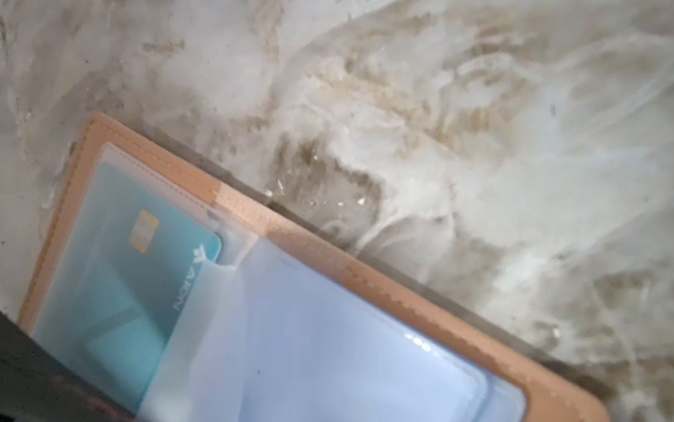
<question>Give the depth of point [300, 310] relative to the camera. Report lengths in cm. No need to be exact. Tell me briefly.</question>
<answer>The camera is separated from point [300, 310] by 11cm.</answer>
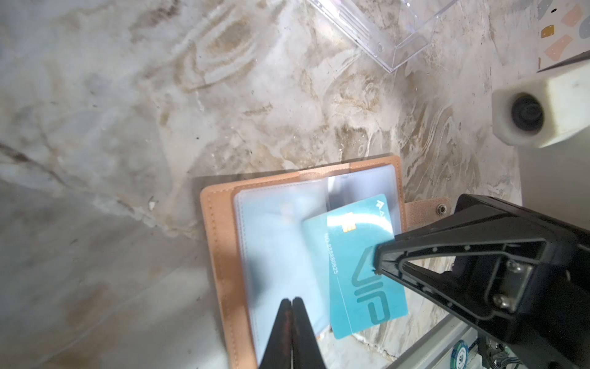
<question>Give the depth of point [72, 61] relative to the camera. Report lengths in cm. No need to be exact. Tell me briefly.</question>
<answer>The camera is separated from point [72, 61] by 8cm.</answer>
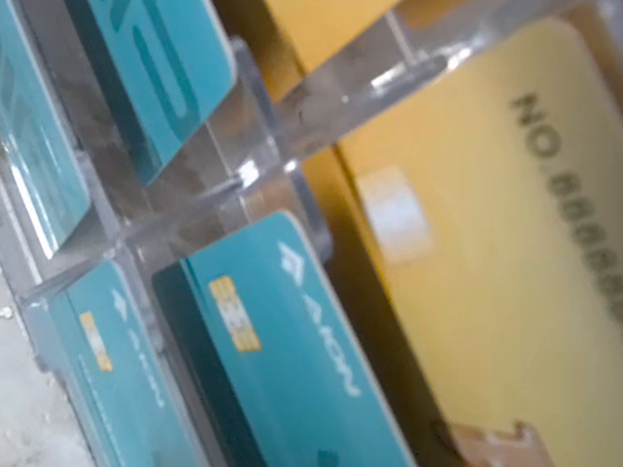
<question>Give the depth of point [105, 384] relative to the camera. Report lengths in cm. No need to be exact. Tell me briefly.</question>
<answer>The camera is separated from point [105, 384] by 12cm.</answer>
